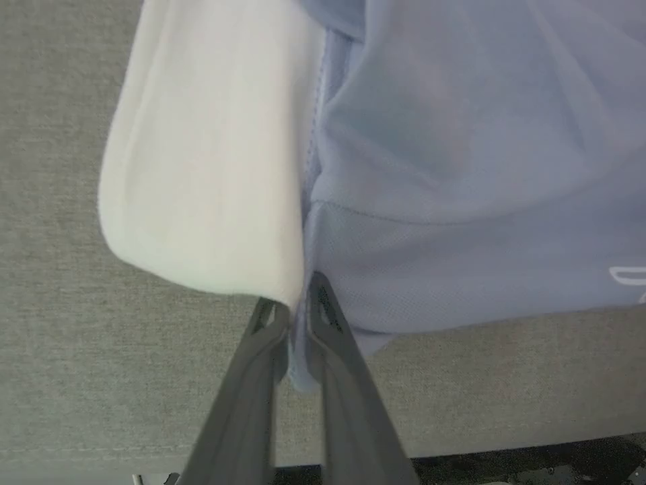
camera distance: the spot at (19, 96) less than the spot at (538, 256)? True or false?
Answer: True.
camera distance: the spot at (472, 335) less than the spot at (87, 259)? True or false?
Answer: False.
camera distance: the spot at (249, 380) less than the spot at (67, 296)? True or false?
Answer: True.
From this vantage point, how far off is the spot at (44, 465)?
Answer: The camera is 12.1cm from the spot at (44, 465).
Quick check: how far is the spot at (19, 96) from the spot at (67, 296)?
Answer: ~7.2cm
